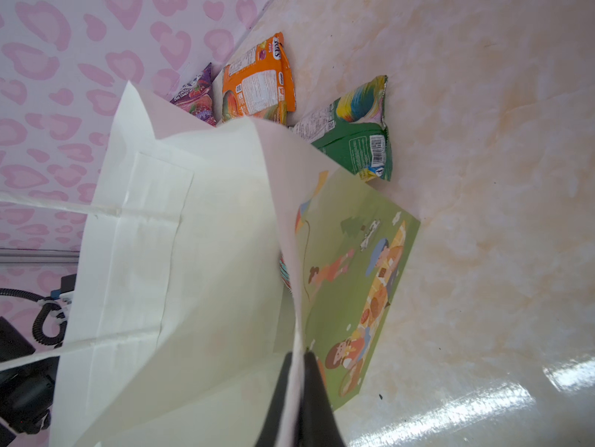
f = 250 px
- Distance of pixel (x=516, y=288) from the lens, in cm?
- Its depth is about 24.1 centimetres.
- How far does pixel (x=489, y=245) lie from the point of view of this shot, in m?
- I'd say 0.256 metres.
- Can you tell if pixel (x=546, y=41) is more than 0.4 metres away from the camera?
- no
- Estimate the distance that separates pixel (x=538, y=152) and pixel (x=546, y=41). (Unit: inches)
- Roughly 4.2 inches in a straight line.
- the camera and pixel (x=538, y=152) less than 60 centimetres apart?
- yes
